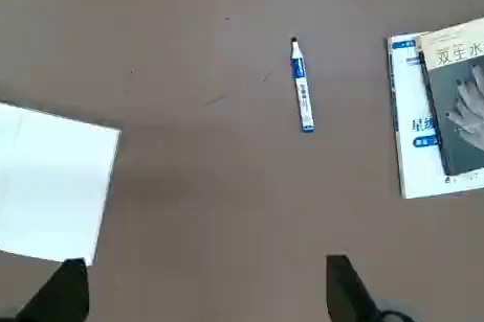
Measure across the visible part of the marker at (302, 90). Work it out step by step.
True span ≈ 13.5 cm
Opposite edges: (293, 37), (309, 130)
Span in pixels = √((309 − 293)² + (130 − 37)²) = 94 px
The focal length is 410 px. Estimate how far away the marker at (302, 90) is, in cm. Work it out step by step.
Distance = focal length × true span ÷ span in pixels = 410 × 13.5 ÷ 94 = 58.9 cm
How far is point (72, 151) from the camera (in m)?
0.575
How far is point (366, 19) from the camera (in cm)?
58.0
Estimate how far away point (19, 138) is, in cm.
56.9
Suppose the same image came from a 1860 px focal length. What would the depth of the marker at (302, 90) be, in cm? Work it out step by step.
Distance = focal length × true span ÷ span in pixels = 1860 × 13.5 ÷ 94 = 267.1 cm
